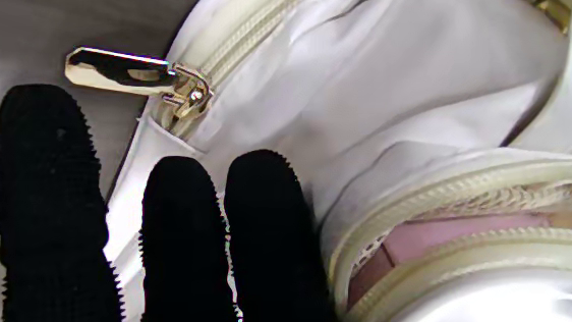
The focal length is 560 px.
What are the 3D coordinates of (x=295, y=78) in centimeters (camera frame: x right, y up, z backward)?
(0.2, 2.2, -15.8)

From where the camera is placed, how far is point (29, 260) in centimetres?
8.5

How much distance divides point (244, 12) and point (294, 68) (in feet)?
0.067

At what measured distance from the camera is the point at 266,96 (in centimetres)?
15.9

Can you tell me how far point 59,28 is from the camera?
12.5 cm

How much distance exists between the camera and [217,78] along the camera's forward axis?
6.15 inches

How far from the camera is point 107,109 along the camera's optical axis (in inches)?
6.11

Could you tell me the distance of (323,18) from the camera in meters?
0.158

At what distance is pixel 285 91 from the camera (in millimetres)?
159

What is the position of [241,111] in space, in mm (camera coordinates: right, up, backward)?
(-13, 14, -161)

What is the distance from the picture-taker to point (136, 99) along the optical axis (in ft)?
0.517

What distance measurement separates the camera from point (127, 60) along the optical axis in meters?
0.143

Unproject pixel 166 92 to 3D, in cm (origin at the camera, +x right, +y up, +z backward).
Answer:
(-3.3, 1.9, -15.3)
